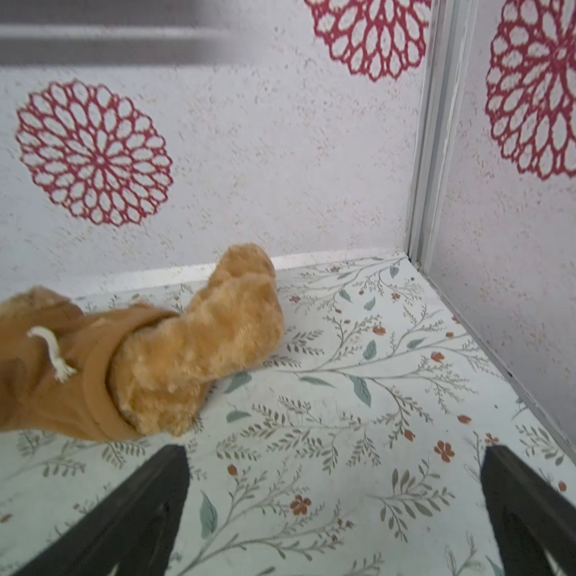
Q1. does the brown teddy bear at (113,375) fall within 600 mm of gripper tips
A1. Yep

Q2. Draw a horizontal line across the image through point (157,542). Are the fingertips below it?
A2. Nope

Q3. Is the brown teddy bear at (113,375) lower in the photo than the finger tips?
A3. Nope

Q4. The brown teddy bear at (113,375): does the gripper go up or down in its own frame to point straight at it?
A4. Down

